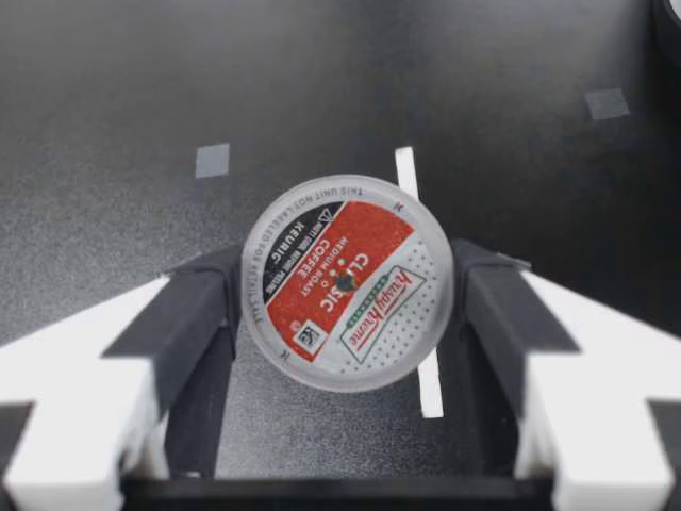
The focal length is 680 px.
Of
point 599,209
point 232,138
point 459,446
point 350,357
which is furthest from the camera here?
point 232,138

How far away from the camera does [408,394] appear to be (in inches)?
11.69

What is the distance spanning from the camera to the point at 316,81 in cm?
39.6

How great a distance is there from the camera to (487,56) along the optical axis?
38.4 cm

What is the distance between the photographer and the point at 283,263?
12.1 cm

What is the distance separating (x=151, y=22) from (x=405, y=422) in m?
0.315

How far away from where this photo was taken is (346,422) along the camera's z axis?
0.970 ft

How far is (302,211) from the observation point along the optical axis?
0.397ft

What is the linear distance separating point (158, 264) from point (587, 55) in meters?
0.259

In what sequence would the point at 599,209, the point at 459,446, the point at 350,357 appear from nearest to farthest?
the point at 350,357
the point at 459,446
the point at 599,209

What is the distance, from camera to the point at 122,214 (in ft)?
1.223

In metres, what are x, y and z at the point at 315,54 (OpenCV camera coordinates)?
(-0.013, -0.126, 0.407)

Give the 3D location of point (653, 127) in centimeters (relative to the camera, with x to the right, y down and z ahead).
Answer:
(16.0, -7.0, 34.3)

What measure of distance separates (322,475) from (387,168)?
16.0 cm

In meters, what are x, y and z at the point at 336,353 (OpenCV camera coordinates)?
(0.000, 0.016, 0.119)

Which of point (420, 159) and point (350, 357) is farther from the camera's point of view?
point (420, 159)

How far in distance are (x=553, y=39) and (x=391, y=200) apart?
30.9 cm

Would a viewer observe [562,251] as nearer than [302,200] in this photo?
No

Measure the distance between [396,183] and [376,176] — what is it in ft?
0.039

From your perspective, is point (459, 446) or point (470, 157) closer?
point (459, 446)

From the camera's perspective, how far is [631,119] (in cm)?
34.7

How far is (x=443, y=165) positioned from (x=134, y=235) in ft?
0.553

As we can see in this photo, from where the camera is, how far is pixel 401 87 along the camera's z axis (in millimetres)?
383
